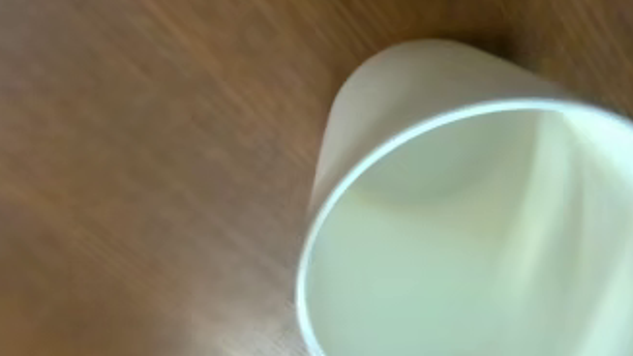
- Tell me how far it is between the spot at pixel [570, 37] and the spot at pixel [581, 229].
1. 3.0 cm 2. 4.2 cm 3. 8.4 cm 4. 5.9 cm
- 4.
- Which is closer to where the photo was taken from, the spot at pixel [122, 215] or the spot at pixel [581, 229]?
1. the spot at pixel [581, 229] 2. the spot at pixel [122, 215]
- 1.
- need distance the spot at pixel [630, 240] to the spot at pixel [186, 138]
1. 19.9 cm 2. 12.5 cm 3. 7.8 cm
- 2.
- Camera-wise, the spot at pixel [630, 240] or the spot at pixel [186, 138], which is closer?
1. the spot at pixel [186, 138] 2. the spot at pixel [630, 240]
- 2.
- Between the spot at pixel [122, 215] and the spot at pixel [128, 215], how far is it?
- 0.2 cm
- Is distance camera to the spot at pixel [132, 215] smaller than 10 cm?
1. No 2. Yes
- 1.
